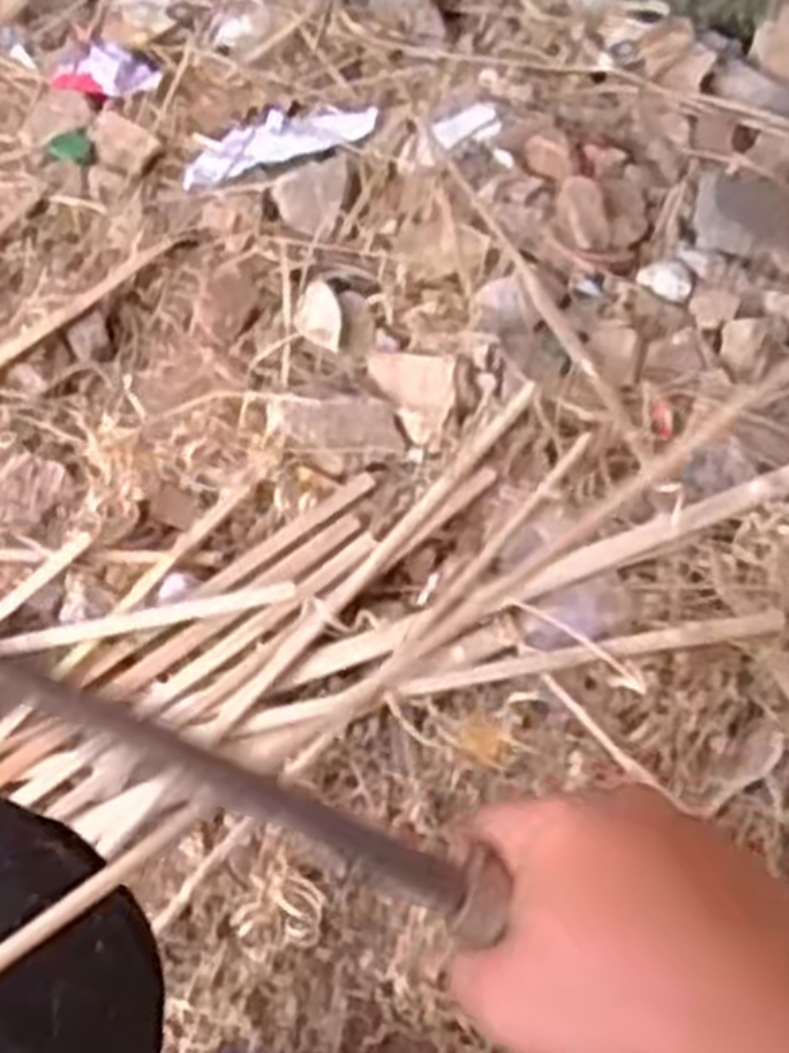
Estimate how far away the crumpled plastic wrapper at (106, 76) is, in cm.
128.9
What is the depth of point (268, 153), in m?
1.234
